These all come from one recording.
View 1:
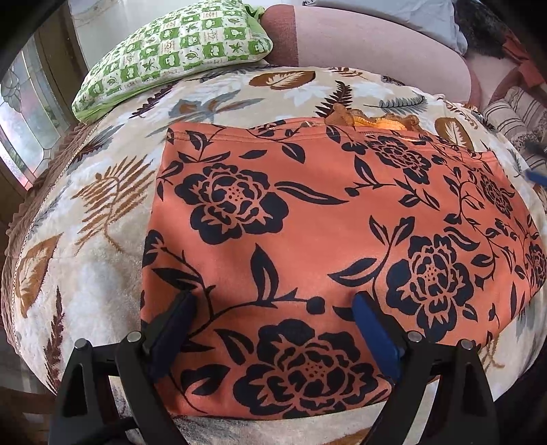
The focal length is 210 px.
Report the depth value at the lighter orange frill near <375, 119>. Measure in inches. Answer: 9.0 inches
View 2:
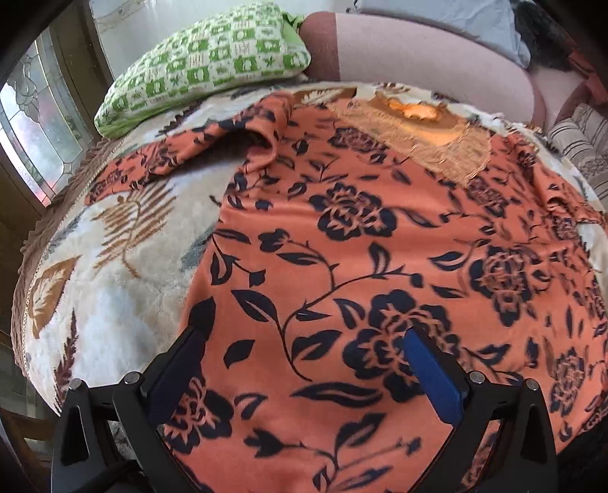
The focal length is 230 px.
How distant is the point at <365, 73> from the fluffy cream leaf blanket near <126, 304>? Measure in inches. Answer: 24.3 inches
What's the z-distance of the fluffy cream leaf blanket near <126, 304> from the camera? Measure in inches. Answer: 5.6 inches
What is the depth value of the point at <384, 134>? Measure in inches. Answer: 10.2 inches
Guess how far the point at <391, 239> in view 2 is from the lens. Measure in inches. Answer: 6.6 inches
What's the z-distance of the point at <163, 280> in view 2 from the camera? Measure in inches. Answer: 6.4 inches
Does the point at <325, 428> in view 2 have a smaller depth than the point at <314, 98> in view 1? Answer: Yes
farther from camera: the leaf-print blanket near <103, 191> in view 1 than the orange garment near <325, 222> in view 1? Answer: Yes
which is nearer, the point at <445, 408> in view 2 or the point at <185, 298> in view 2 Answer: The point at <445, 408> in view 2
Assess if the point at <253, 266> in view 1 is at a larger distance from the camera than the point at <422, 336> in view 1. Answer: Yes
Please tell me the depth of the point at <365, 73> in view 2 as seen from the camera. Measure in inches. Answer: 16.1 inches
